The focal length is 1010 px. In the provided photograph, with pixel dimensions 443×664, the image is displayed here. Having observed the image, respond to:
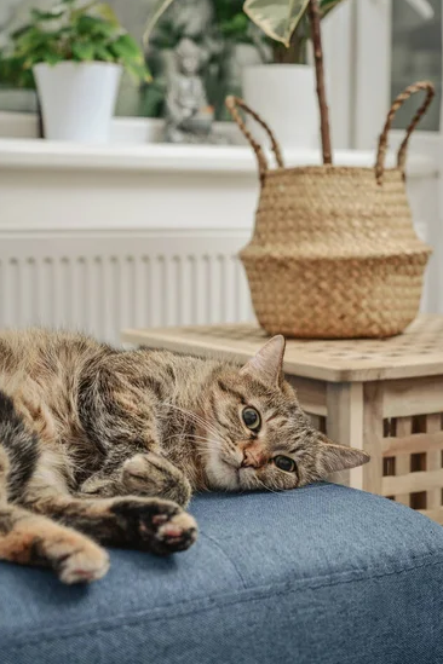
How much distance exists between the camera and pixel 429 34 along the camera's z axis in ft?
9.44

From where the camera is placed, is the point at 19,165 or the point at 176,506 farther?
the point at 19,165

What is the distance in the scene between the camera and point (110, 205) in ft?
7.93

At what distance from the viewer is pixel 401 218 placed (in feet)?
5.79

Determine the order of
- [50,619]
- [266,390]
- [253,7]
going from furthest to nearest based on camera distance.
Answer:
1. [253,7]
2. [266,390]
3. [50,619]

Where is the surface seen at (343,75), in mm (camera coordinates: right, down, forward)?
(345, -728, 2858)

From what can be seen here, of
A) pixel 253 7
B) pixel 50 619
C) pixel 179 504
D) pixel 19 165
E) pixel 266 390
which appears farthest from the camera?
pixel 19 165

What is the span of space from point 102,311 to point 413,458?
3.43ft

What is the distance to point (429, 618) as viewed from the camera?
44.8 inches

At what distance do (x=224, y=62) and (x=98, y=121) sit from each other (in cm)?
52

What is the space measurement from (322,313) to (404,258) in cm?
17

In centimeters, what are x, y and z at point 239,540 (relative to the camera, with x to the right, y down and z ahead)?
(2, 22, 108)

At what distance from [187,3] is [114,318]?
90cm

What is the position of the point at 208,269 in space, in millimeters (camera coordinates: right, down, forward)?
(-32, -157, 2508)

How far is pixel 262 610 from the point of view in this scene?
102 centimetres

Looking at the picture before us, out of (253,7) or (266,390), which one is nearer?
(266,390)

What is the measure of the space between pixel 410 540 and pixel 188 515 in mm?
294

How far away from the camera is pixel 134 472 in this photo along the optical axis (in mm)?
1144

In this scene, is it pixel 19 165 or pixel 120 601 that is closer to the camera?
pixel 120 601

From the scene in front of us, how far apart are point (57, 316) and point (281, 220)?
29.5 inches

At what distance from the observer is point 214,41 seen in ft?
8.93

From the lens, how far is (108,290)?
2380 millimetres

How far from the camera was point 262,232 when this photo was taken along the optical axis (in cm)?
179
